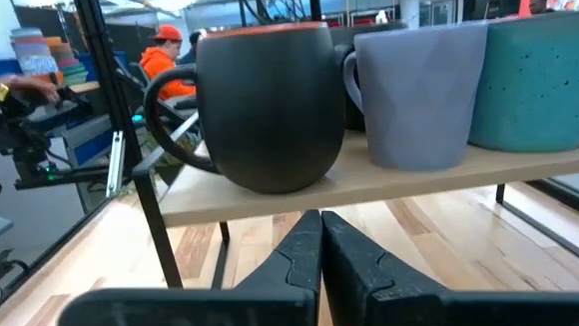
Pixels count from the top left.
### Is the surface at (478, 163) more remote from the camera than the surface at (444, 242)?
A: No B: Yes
A

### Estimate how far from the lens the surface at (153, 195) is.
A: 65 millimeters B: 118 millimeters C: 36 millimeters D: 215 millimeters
D

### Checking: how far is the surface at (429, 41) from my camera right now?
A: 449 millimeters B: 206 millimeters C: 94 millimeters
B

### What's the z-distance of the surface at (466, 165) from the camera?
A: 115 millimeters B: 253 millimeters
B

